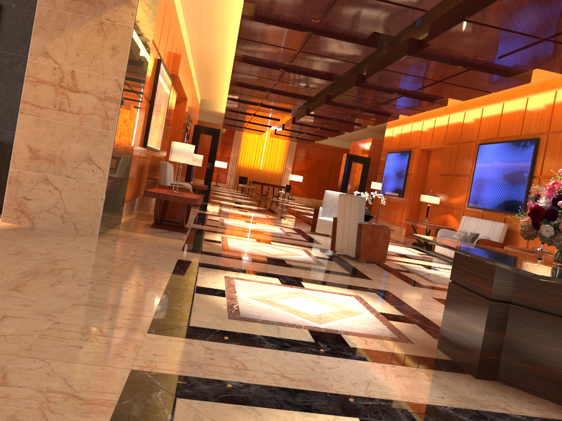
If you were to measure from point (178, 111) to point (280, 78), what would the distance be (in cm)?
352

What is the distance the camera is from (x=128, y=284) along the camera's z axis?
12.1 ft

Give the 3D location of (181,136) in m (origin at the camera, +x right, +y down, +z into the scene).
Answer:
(-2.72, -1.50, 13.28)

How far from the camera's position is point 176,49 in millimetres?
10147

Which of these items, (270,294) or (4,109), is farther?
(4,109)

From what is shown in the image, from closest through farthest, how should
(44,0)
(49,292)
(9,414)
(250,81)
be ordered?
1. (9,414)
2. (49,292)
3. (44,0)
4. (250,81)

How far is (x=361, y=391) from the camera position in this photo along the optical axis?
8.08 ft

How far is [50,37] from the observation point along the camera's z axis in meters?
5.31

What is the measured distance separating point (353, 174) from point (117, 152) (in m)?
17.9

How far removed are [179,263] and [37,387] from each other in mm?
2891

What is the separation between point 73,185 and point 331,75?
6.53m

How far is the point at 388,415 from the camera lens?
88.0 inches

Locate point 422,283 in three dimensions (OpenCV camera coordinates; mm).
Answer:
(1836, 1193, 6294)

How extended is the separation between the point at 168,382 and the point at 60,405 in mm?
485

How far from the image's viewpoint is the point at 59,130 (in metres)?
5.36

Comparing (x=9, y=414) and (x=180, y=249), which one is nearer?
(x=9, y=414)

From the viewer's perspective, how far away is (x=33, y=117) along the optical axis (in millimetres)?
5320

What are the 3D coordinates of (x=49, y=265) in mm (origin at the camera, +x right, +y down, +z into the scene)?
(-1839, 587, 3856)

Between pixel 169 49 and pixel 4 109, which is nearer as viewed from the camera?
pixel 4 109

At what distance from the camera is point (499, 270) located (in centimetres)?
294

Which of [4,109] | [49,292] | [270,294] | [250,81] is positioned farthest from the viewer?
[250,81]

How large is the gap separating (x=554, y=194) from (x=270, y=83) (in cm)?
921

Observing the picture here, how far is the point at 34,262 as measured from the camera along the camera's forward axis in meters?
3.84
